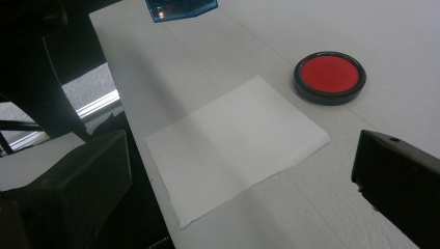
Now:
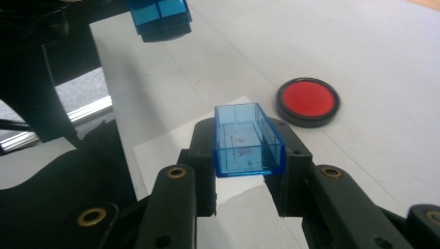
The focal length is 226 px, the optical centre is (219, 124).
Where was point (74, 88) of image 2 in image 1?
[79, 85]
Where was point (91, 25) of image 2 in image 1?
[91, 15]
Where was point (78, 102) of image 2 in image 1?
[84, 99]
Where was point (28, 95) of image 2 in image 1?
[33, 92]
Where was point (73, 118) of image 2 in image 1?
[81, 115]
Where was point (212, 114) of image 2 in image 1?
[225, 97]
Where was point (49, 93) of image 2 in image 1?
[55, 90]
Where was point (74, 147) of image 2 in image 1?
[83, 142]
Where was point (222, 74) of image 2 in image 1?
[232, 55]
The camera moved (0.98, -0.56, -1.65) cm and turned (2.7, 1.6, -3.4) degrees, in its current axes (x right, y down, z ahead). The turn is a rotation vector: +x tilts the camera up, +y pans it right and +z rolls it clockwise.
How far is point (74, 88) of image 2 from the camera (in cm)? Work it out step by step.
Same point in image 1: (79, 85)
Lens distortion: small
Without the rotation = (79, 85) rotated by (-2.7, -1.6, 3.4) degrees = (74, 87)
Shift in y = 87 - 88 = -1 px, too small to triangulate
Depth by eye ≈ 138.9 cm
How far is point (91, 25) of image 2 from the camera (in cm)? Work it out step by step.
Same point in image 1: (91, 15)
Lens distortion: small
Without the rotation = (91, 15) rotated by (-2.7, -1.6, 3.4) degrees = (92, 19)
Shift in y = 19 - 25 = -6 px, too small to triangulate
Depth by eye ≈ 45.2 cm
